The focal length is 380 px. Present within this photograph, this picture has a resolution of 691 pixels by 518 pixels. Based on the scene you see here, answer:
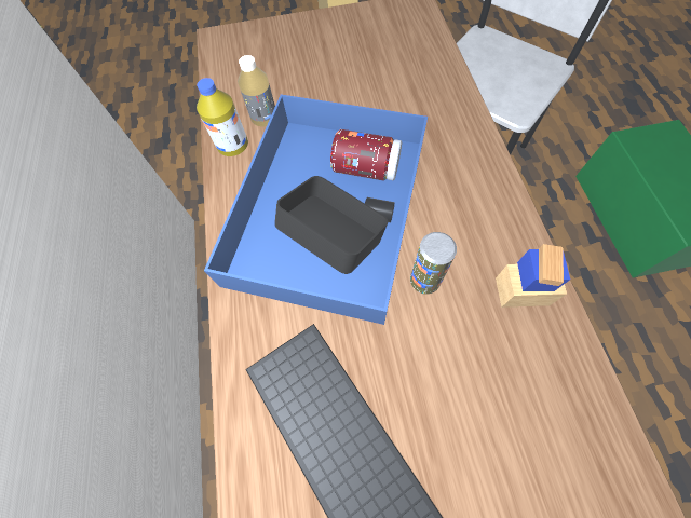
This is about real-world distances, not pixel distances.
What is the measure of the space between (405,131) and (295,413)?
0.57m

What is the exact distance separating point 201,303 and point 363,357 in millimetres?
1162

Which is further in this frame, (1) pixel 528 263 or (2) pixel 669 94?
(2) pixel 669 94

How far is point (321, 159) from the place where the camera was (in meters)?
0.79

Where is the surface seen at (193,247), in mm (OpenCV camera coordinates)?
(-675, -50, 1688)

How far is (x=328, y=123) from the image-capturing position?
80.7cm

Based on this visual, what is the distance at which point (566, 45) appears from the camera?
214.9 cm

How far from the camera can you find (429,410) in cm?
58.1

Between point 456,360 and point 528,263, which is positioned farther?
point 456,360

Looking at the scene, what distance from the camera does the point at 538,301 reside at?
62.0 centimetres

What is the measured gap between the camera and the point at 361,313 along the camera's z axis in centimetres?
61.3

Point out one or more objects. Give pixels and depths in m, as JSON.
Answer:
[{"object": "bottle", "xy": [220, 119], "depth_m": 0.715}, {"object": "jar", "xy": [365, 154], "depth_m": 0.696}, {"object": "keyboard", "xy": [336, 434], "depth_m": 0.560}]

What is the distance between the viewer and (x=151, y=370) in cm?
112.8

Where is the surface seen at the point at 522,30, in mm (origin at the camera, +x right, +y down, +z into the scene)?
(1031, -1334, 2218)

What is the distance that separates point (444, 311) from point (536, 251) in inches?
6.78

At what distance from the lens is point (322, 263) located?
0.69 metres

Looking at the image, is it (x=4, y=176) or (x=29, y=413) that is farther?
(x=4, y=176)

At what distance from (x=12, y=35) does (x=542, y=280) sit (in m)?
1.16
